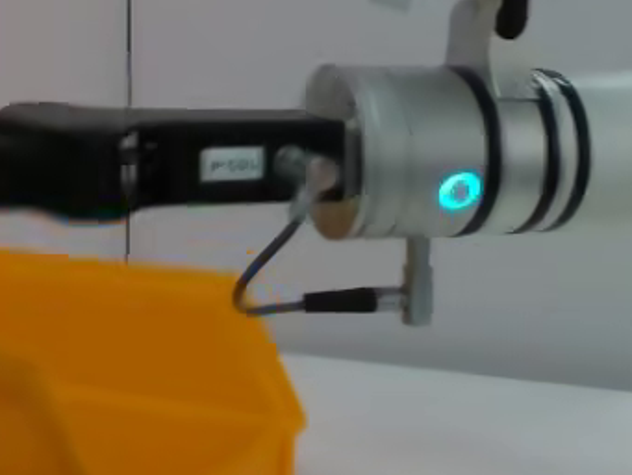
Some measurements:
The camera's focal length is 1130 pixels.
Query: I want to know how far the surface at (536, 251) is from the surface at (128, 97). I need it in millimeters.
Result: Around 320 mm.
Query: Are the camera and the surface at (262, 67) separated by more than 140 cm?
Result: No.
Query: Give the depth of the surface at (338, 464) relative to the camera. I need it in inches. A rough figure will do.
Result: Around 24 in.
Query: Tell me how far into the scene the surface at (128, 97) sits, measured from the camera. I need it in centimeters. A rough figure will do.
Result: Around 85 cm.
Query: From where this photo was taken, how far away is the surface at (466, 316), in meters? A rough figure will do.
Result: Around 0.80 m.
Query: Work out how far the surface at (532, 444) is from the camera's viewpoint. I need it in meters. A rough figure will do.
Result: Around 0.63 m.
